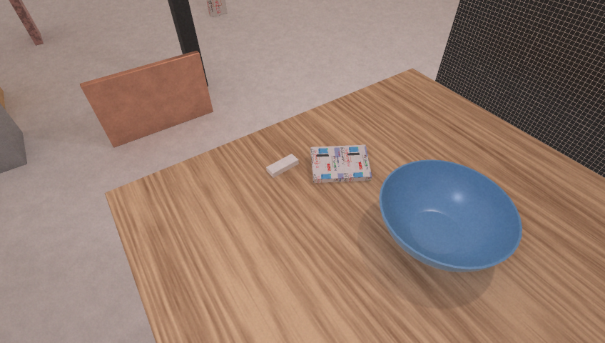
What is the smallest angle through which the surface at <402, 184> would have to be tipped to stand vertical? 32°.
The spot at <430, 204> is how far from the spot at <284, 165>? 258 mm.
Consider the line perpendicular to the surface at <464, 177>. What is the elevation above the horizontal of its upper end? 22°.
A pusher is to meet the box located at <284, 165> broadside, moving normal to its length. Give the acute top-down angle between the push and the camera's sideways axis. 53°.
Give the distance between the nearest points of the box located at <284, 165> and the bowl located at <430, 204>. 175 mm.
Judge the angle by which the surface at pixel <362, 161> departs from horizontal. 11°.
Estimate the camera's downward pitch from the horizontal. 46°.
